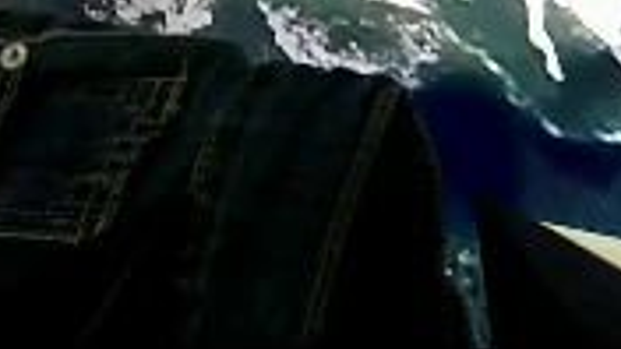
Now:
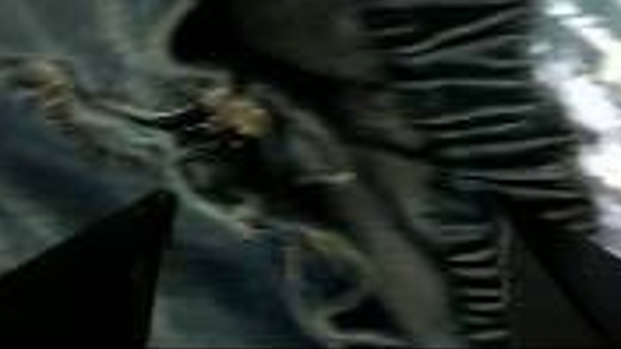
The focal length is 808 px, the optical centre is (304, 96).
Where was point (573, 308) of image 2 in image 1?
on the gripper
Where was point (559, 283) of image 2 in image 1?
on the gripper
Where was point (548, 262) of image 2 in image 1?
on the gripper
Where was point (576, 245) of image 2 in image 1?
on the gripper
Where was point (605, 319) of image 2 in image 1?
on the gripper
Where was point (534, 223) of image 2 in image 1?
on the gripper
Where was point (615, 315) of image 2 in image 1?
on the gripper
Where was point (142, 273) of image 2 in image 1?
on the gripper
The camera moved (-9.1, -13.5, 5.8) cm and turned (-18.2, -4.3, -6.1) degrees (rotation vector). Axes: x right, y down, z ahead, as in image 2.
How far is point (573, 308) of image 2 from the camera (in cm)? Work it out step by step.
Match in image 1: it moves with the camera, so can't triangulate
Estimated depth ~ 14.5 cm
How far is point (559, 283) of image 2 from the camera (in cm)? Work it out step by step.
Match in image 1: it moves with the camera, so can't triangulate
Estimated depth ~ 15.0 cm
